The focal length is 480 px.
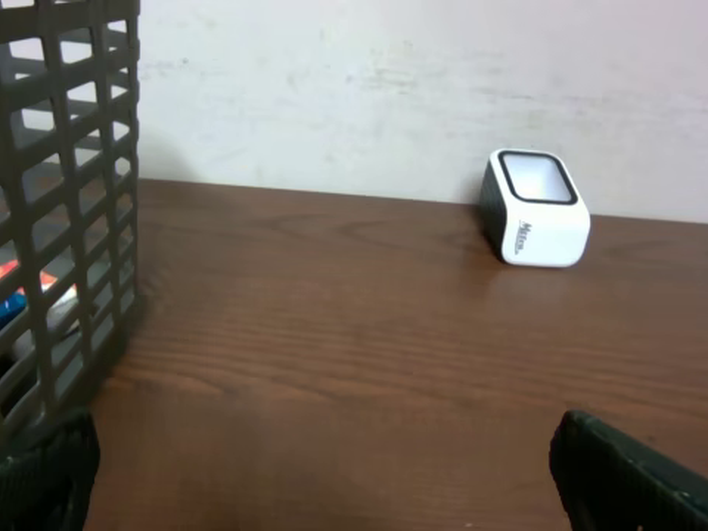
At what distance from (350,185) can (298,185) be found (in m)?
0.07

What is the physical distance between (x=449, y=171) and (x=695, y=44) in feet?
0.98

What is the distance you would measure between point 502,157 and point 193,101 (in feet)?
1.17

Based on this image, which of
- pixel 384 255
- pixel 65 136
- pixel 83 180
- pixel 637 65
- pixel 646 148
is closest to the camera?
pixel 65 136

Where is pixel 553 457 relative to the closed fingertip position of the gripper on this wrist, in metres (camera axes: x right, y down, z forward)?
(0.048, 0.005, 0.004)

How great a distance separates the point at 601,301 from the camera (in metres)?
0.47

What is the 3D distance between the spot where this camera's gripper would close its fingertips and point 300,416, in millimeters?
224

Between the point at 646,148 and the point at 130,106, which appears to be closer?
the point at 130,106

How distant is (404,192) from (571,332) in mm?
280

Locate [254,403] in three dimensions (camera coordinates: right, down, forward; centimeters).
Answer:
(-6.6, 9.1, 31.1)

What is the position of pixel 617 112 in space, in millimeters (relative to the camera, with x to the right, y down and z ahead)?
(314, -183, 591)

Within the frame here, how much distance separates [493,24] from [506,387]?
0.40m

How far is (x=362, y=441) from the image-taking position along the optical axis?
29.7 centimetres

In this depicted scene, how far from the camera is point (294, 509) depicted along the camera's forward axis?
25.4cm

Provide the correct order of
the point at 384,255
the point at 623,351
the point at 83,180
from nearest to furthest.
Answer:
the point at 83,180
the point at 623,351
the point at 384,255

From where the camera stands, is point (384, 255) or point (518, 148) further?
point (518, 148)

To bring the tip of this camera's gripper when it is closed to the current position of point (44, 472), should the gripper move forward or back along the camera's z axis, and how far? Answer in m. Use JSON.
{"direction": "back", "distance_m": 0.020}

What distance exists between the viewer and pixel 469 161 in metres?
0.61

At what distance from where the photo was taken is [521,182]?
51.6cm

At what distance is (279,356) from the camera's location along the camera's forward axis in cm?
35.2

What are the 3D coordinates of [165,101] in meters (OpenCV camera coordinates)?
(-0.220, -0.192, 0.545)

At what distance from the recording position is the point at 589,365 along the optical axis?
38.7 cm

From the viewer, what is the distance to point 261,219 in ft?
1.75

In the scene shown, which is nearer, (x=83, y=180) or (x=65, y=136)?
(x=65, y=136)

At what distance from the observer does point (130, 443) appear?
27.3 centimetres

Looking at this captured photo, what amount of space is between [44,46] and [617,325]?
462 millimetres

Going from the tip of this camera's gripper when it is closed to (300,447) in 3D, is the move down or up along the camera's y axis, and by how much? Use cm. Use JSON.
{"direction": "down", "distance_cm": 7.6}
